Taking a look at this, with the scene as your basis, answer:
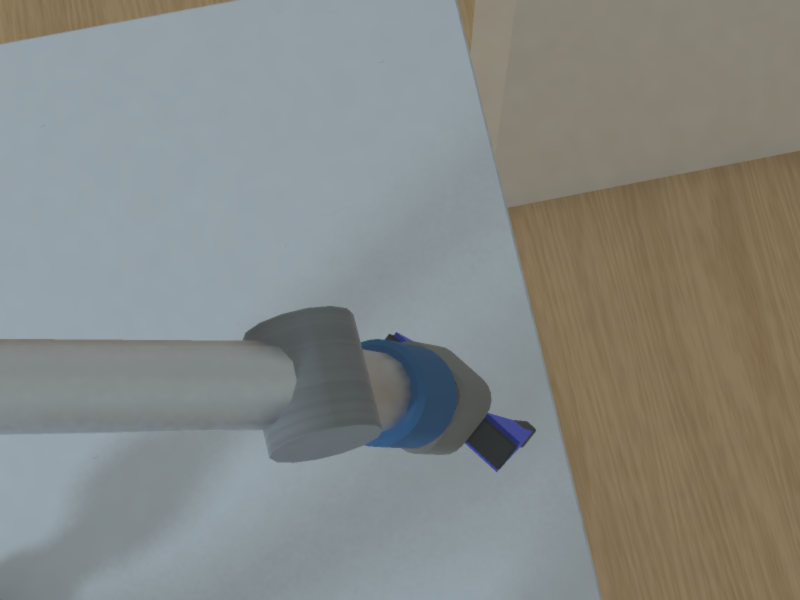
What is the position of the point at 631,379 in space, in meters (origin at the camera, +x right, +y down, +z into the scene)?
(0.282, 0.097, 2.204)

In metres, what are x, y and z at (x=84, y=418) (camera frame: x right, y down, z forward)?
(-0.132, 0.050, 0.757)

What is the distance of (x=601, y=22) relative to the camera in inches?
71.24

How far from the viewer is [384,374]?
853 mm

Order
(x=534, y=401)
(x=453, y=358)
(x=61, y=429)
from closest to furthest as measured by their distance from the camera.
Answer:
(x=61, y=429), (x=453, y=358), (x=534, y=401)

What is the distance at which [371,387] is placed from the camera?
0.822 meters

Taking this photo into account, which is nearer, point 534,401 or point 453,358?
point 453,358

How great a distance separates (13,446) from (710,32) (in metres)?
0.885

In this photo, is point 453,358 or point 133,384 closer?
point 133,384

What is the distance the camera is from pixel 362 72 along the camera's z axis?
4.903ft

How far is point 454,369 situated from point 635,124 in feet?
3.960

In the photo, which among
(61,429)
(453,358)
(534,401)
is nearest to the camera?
(61,429)

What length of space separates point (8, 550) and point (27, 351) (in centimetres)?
66.2

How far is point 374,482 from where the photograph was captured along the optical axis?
4.556 feet

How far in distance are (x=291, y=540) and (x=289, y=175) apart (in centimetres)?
29.8

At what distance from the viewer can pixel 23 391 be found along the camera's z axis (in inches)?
29.12

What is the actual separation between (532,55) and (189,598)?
0.743 m

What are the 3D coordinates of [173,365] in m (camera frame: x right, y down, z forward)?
(-0.097, 0.028, 0.773)

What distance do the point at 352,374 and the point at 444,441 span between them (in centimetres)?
14.0

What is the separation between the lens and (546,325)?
222.5 cm

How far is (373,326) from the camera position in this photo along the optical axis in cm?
142.7

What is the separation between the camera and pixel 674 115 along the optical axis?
6.854 feet

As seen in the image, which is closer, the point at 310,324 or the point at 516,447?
the point at 310,324
